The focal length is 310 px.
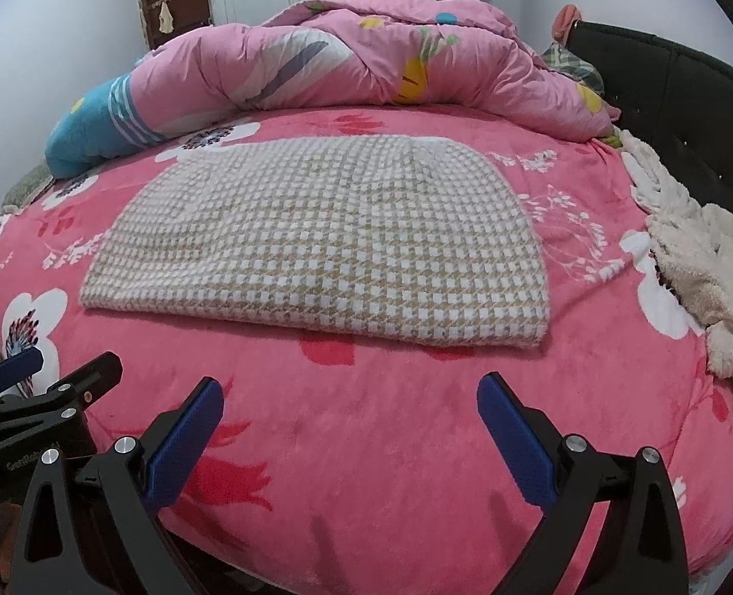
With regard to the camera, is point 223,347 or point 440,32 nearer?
point 223,347

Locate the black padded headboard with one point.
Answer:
(683, 108)

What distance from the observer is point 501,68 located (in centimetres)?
52.2

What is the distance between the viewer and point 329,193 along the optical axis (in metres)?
0.28

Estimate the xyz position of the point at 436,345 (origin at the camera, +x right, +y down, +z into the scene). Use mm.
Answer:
(52, 36, 228)

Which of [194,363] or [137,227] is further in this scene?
[137,227]

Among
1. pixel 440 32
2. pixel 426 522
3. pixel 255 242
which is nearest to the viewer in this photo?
pixel 426 522

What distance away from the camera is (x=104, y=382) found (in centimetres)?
11.4

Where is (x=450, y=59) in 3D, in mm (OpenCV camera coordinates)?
(189, -507, 517)

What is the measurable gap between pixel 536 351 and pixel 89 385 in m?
0.29

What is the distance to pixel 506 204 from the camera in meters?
0.27

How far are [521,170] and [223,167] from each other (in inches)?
16.22

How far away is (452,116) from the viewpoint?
0.58 meters

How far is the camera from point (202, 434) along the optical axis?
88 mm

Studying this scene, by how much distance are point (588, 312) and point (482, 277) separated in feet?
0.40

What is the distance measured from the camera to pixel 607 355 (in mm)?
211

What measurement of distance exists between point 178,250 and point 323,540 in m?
0.28

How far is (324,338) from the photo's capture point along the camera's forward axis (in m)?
0.23
